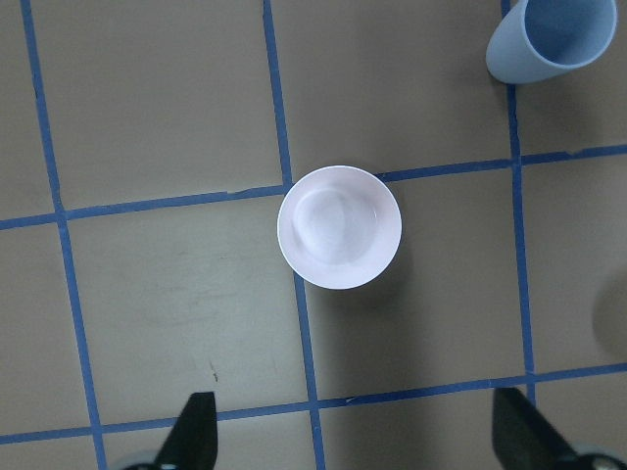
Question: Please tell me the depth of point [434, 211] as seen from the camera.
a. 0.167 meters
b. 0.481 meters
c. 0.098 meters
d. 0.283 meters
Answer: b

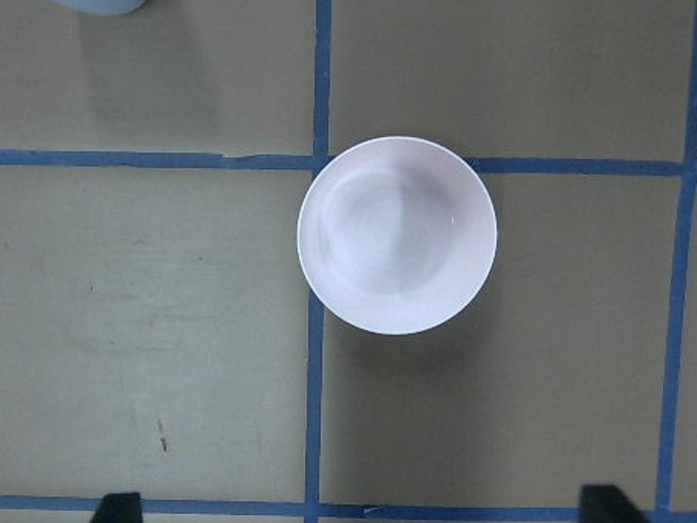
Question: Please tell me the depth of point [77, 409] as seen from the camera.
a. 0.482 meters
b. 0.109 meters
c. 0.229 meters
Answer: a

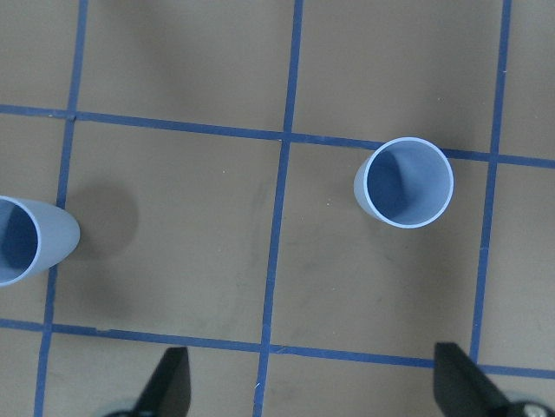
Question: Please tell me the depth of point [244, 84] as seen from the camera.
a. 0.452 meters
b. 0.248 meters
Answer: a

